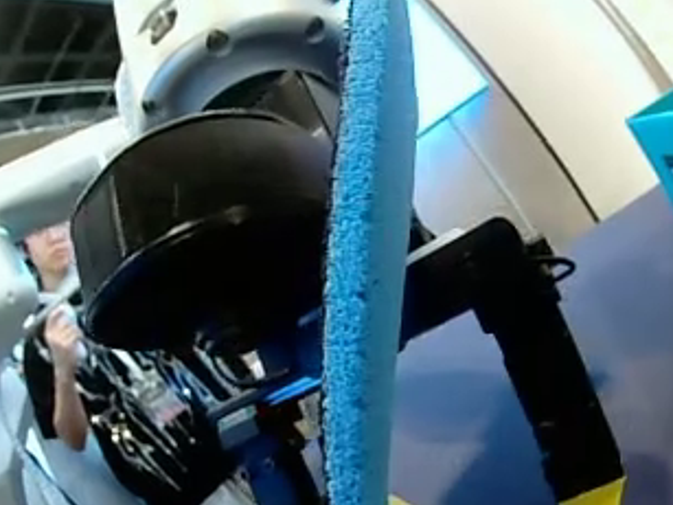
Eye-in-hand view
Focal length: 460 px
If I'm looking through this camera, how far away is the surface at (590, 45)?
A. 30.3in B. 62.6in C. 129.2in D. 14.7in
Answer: B.
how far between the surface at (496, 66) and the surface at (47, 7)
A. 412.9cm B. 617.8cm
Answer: A.
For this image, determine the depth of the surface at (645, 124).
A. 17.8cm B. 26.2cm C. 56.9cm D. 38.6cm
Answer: D.
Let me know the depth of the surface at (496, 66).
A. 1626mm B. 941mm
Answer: A.
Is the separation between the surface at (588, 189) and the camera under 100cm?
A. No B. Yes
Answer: A.
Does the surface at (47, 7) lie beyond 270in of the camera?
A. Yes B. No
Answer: B.
